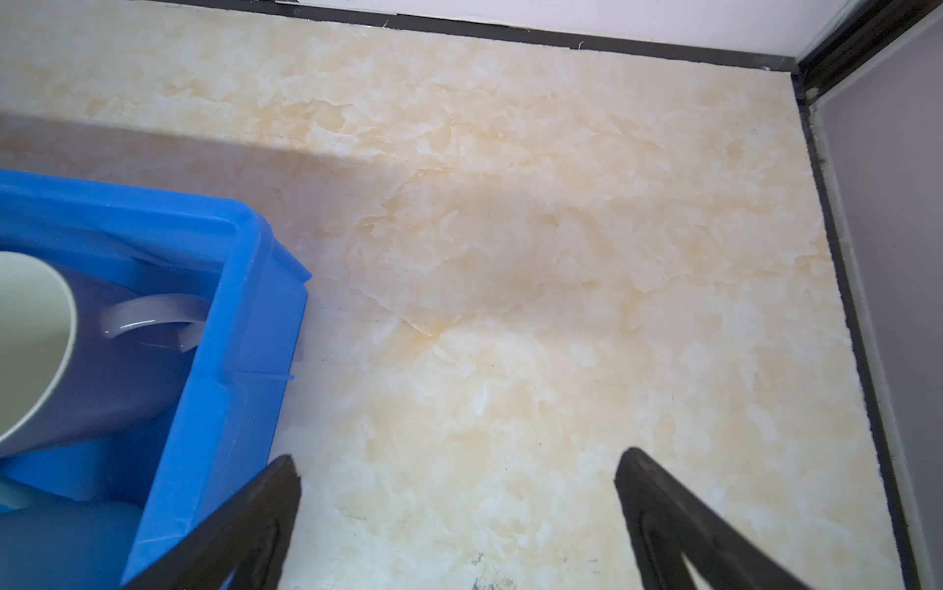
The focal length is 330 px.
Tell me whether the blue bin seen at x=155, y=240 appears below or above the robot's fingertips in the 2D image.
Above.
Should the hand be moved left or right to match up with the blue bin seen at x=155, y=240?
Left.
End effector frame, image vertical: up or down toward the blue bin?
Up.
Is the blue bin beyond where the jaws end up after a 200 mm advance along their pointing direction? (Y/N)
N.
